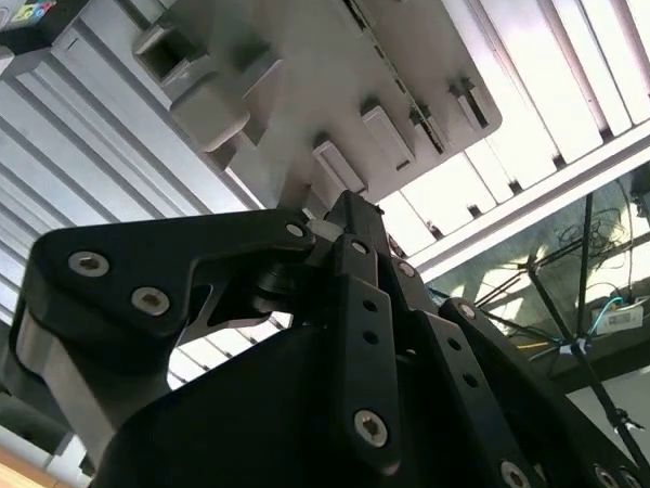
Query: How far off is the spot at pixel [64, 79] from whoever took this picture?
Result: I'd say 34.1 centimetres.
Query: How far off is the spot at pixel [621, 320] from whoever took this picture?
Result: I'd say 146.8 centimetres.
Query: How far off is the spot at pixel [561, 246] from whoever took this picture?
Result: I'd say 134.6 centimetres.
